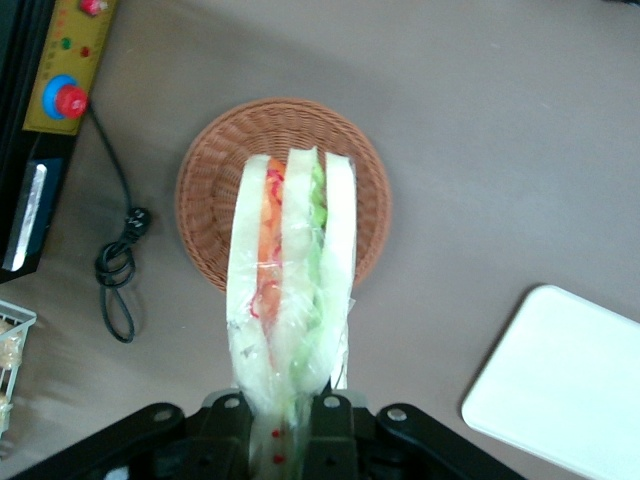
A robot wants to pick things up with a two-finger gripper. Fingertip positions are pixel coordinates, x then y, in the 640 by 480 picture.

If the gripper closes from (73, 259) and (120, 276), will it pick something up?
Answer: No

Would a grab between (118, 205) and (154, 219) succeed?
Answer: No

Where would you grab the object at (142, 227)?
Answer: [[107, 236], [142, 251]]

